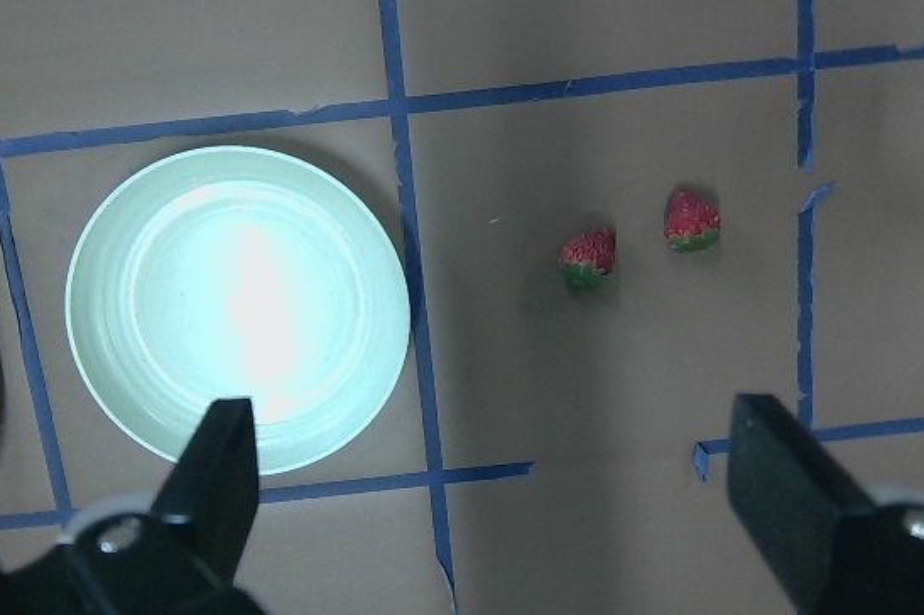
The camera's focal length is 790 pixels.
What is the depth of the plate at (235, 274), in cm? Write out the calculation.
Actual size ≈ 19.6 cm
Edges: (68, 283), (407, 332)
Size in the image = √((407 - 68)² + (332 - 283)²) = 343 px
Distance = focal length · actual size / size in the image = 790 · 19.6 / 343 = 45.1 cm
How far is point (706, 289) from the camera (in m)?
0.48
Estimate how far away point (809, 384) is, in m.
0.50
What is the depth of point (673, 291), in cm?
48.3
